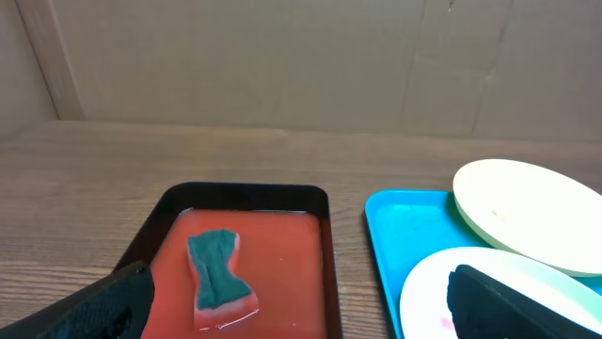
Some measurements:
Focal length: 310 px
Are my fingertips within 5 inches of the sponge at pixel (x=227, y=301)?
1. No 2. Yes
1. No
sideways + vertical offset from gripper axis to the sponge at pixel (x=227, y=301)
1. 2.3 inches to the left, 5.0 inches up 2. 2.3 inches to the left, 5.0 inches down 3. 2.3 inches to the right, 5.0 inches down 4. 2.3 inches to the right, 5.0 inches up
2. 2.3 inches to the left, 5.0 inches down
